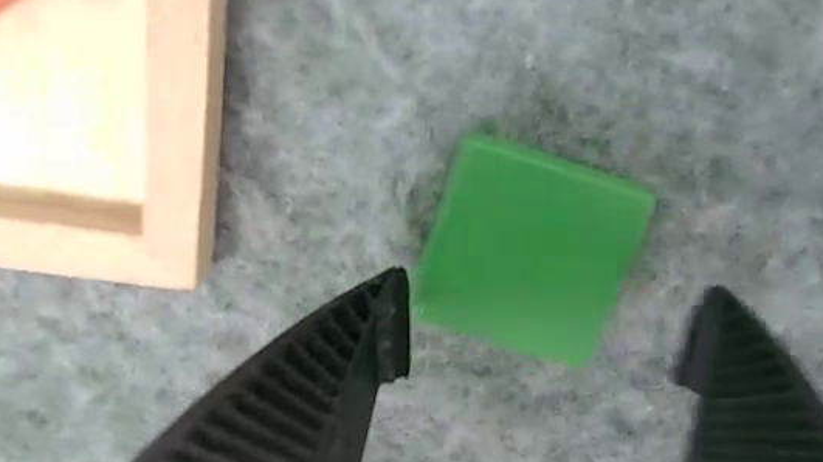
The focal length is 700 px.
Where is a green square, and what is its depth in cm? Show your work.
Pixel: (530, 251)
Edge pixels: (435, 220), (621, 282)
Size in the image = sqrt((621 - 435)**2 + (282 - 220)**2) = 196 px
Real size ~ 3.6 cm
Distance = focal length * real size / size in the image = 700 * 3.6 / 196 = 12.9 cm
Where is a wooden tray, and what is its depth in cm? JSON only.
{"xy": [82, 107], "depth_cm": 11.8}
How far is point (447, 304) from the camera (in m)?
0.130
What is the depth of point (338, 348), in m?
0.108
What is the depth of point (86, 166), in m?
0.121
